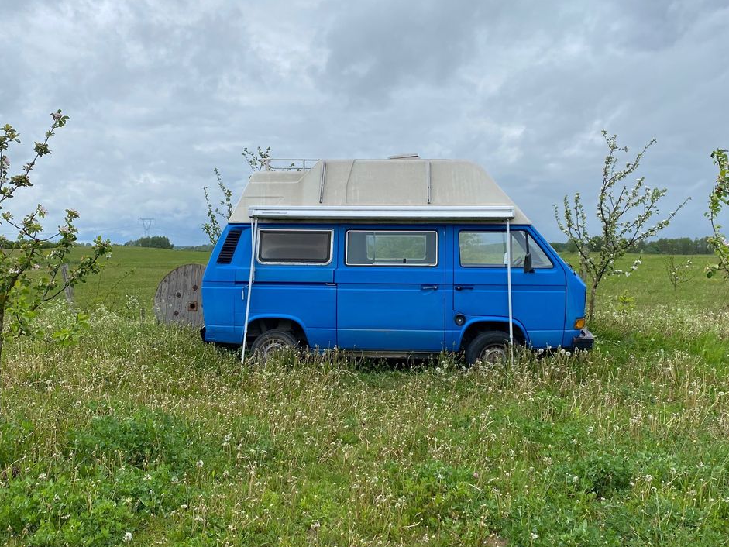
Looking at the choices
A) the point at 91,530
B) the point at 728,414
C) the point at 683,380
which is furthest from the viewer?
the point at 683,380

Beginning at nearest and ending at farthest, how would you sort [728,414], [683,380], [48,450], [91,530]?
[91,530]
[48,450]
[728,414]
[683,380]

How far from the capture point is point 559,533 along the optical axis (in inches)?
131

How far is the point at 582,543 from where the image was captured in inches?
127

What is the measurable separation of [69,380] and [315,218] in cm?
371

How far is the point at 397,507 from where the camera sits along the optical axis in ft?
12.1

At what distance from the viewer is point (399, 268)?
7.51 metres

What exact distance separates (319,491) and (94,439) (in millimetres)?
1979

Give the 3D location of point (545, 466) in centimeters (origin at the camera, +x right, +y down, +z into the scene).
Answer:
(153, 163, 443)

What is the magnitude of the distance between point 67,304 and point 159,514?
12.6 m

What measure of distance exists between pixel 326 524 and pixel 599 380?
4.32m

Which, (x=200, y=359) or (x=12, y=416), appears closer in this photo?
(x=12, y=416)

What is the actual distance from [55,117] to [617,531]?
5.51 metres

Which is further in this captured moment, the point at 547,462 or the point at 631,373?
the point at 631,373

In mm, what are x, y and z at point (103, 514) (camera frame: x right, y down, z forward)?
(-1743, 1607, 3505)

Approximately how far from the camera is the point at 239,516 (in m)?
3.55

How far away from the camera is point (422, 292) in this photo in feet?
24.4

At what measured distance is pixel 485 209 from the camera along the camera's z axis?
23.6 ft

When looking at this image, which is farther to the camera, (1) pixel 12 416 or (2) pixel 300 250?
(2) pixel 300 250

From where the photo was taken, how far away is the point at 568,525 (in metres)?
3.40

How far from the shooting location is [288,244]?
25.4 ft

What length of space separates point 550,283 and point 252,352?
4.35 m

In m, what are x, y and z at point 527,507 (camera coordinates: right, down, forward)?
(1.13, 1.63, 3.64)
